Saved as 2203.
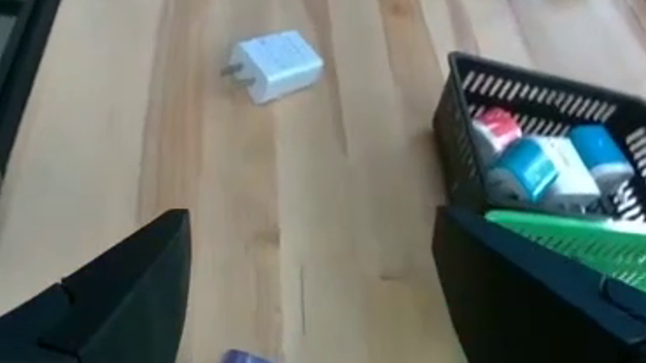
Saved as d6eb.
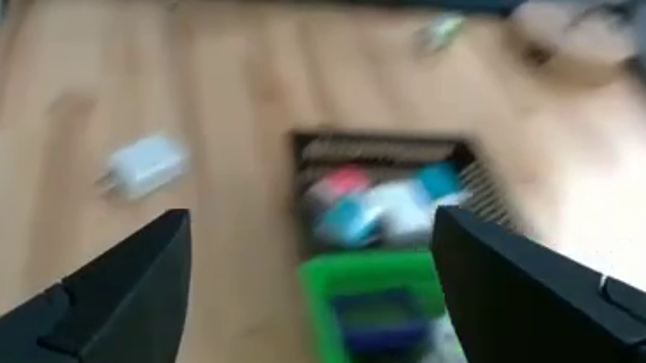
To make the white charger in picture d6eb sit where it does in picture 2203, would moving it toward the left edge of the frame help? No.
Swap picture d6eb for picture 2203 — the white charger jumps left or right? Right.
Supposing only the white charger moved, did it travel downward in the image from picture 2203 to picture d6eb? Yes.
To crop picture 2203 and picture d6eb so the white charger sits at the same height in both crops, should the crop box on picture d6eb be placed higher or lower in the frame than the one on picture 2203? Lower.
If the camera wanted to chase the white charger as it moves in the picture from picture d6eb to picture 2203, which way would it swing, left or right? Right.
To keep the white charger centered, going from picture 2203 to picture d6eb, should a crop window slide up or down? Down.
